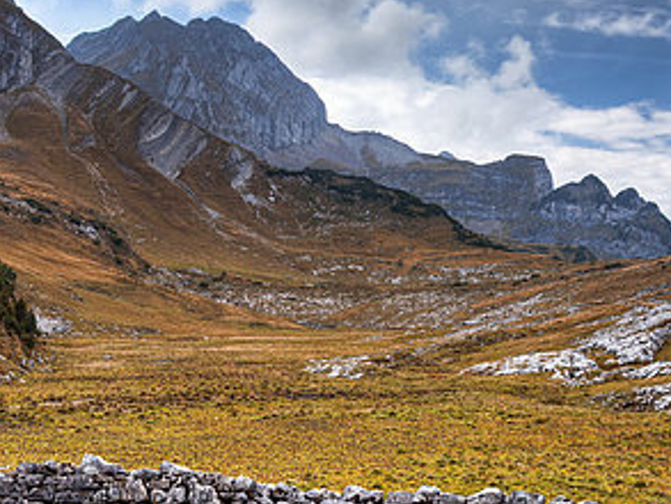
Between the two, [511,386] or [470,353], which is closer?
[511,386]

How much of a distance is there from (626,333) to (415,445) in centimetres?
3648

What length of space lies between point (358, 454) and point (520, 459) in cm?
692

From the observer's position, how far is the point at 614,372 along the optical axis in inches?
1764

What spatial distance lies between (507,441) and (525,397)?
16334 mm

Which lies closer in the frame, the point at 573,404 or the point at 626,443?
the point at 626,443

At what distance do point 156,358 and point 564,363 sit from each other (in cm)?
4611

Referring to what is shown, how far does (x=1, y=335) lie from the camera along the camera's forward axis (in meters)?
51.0

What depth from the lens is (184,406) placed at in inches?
1483

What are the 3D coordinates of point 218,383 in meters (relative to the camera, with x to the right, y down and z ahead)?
(-9.57, 11.35, 49.00)

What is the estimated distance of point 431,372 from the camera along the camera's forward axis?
59055 mm

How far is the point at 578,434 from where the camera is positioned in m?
28.9

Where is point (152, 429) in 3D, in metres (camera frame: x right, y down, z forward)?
(-9.18, 9.20, 29.91)

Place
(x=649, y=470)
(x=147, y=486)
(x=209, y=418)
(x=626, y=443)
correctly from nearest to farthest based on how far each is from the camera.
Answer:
1. (x=147, y=486)
2. (x=649, y=470)
3. (x=626, y=443)
4. (x=209, y=418)

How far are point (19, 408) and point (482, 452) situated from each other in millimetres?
25105

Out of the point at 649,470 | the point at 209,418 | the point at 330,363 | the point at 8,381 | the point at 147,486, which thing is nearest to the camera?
the point at 147,486

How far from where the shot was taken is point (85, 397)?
38.9 meters

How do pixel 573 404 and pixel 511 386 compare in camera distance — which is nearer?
pixel 573 404

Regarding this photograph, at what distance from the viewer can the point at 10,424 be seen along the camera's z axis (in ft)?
93.1

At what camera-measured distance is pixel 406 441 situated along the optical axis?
27.7m

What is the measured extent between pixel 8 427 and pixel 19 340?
29878 millimetres

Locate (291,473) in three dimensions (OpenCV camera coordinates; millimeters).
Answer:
(-1320, 7614, 19384)

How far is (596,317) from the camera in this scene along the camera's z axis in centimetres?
6962
